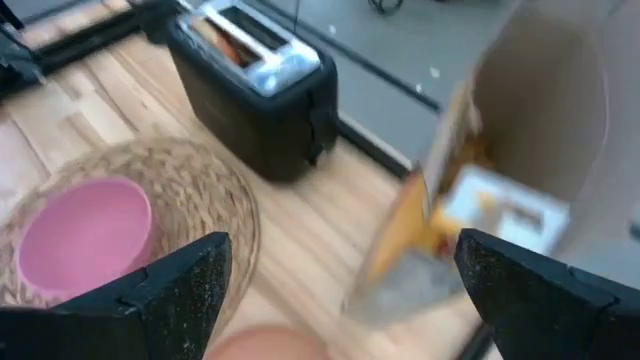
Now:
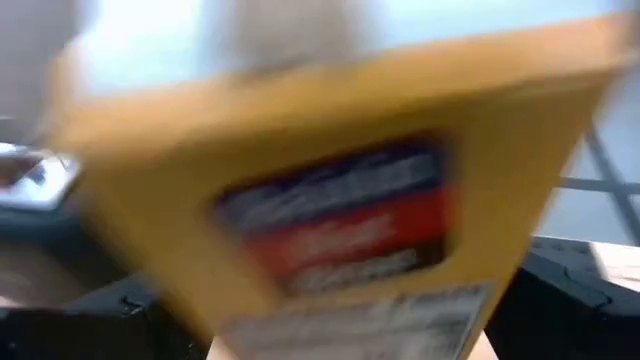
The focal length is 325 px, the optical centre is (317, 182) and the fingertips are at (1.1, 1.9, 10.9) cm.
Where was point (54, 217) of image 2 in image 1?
[269, 102]
